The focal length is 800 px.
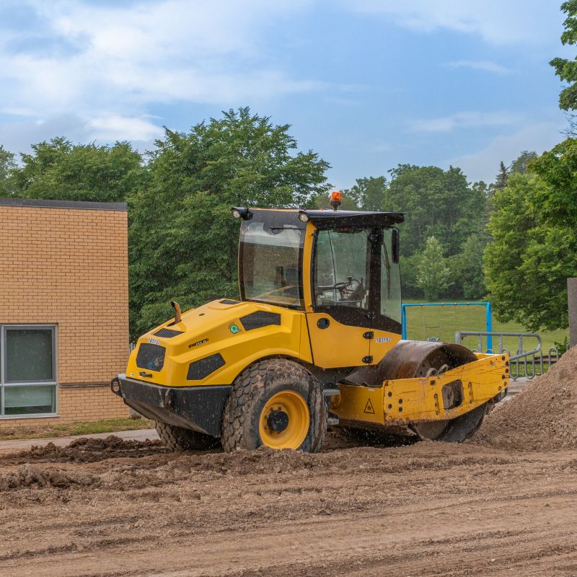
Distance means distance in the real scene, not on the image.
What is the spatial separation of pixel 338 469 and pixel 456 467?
126 cm

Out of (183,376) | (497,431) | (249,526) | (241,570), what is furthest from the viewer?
(497,431)

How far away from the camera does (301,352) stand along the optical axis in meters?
8.99

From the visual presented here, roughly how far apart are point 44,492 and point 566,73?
88.9ft

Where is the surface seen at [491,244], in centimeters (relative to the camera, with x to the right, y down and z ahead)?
(1071, -230, 4222)

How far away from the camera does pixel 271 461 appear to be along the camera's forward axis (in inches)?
317

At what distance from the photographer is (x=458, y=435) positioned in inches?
411

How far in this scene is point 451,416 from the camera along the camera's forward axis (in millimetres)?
9953

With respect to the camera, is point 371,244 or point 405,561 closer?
point 405,561

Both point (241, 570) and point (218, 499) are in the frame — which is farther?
point (218, 499)

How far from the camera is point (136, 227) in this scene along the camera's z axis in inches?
1136

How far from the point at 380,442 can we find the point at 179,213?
17403mm

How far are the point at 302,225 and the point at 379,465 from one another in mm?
2799

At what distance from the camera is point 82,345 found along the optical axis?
1555 centimetres

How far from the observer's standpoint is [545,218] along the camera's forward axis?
22.4 meters

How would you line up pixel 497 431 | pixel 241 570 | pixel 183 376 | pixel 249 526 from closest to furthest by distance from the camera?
pixel 241 570 < pixel 249 526 < pixel 183 376 < pixel 497 431

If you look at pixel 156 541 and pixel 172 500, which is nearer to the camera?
pixel 156 541

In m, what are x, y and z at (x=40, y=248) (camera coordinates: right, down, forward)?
(-4.76, -0.77, 15.34)

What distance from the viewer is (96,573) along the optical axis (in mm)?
5070

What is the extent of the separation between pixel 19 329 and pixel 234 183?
12.0 meters

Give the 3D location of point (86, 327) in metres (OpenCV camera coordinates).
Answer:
(-3.93, 0.77, 15.59)

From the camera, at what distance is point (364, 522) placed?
626 cm

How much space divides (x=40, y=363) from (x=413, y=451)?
8.91 metres
